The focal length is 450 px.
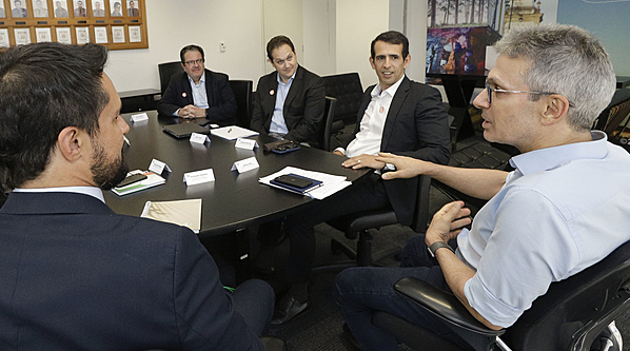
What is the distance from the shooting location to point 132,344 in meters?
0.82

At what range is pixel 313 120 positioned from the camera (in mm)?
3419

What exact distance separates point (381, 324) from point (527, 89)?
0.87 m

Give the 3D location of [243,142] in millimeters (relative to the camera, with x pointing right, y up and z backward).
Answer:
(-433, 198, -2720)

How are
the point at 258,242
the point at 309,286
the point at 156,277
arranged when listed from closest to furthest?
the point at 156,277
the point at 309,286
the point at 258,242

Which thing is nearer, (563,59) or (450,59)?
(563,59)

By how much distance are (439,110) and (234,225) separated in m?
1.51

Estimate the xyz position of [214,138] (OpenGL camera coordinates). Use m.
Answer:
(-0.67, 0.25, -2.99)

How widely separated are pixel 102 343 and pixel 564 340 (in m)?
1.14

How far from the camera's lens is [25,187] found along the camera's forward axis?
3.06ft

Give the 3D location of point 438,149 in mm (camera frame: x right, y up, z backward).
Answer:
(682, 148, -2557)

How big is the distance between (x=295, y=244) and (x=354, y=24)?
4.87 metres

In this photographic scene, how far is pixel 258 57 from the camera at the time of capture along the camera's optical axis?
742 centimetres

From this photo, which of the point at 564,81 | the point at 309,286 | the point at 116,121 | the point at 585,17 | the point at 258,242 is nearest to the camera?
the point at 116,121

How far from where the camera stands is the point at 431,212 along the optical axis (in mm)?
3792

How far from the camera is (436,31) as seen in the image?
19.7 ft

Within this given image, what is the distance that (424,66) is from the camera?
21.0 feet

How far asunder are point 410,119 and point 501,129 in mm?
1229

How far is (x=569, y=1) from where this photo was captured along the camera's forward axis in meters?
4.85

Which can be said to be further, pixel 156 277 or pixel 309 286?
pixel 309 286

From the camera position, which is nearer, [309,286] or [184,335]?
[184,335]

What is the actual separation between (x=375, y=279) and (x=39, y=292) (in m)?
1.09

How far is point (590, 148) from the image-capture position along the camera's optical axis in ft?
4.08
